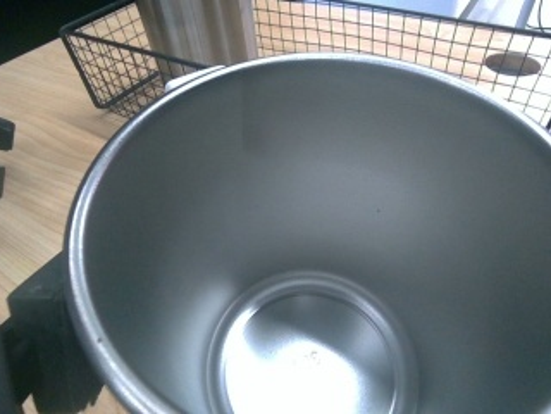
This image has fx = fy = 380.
distance from camera to point (181, 301): 10.4 cm
farthest of point (353, 233) and point (520, 285): point (353, 233)
depth at the steel cup at (348, 240): 13.2 cm
depth to point (340, 161): 11.6 cm
